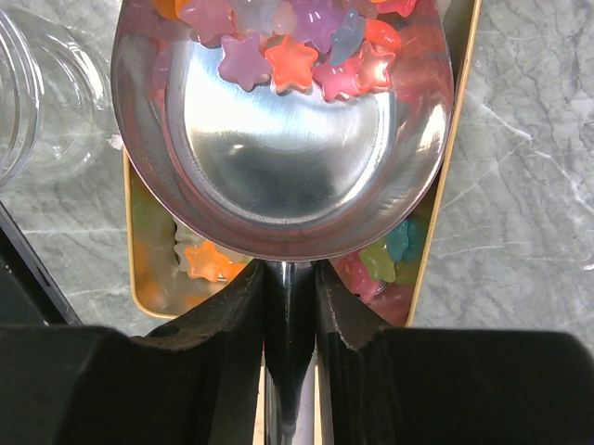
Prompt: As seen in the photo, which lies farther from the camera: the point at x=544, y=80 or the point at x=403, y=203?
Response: The point at x=544, y=80.

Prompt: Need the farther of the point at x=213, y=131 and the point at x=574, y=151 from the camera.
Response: The point at x=574, y=151.

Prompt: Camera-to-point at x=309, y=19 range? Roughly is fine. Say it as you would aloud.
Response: Fourteen centimetres.

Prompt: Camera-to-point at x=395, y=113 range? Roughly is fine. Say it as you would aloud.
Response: Fourteen centimetres.

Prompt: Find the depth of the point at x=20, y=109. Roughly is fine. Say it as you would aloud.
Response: Eighteen centimetres.

